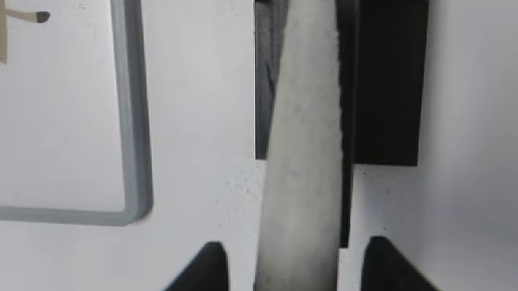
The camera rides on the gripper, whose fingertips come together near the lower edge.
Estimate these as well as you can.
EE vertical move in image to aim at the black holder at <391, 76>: Up
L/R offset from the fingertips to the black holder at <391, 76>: 1.8 inches to the right
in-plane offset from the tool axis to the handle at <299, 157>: 0.0 inches to the right, then 1.4 inches up
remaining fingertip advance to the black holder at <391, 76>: 4.9 inches
